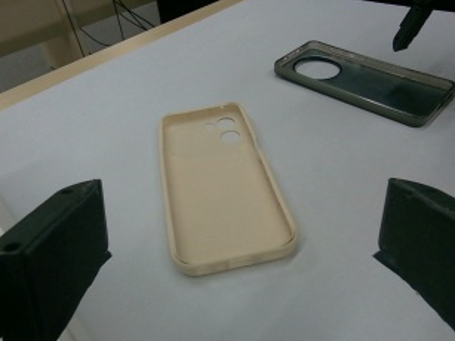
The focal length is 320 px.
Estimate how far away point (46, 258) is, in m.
0.065
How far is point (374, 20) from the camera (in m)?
0.456
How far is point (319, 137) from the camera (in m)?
0.284
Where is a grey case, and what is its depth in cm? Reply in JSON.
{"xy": [366, 82], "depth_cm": 33.5}
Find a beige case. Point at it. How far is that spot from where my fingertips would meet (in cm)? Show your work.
Where the fingertips would meet: at (245, 192), depth ≈ 11.4 cm
Beige case: at (226, 187), depth ≈ 24.8 cm
Forward = object depth - fingertip depth = 24.8 - 11.4 = 13.4 cm
Right of the fingertips ≈ -0.3 cm
Down from the fingertips ≈ 0.5 cm
Distance = sqrt(forward^2 + right^2 + down^2) = sqrt(13.4^2 + (-0.3)^2 + 0.5^2) = 13.4 cm
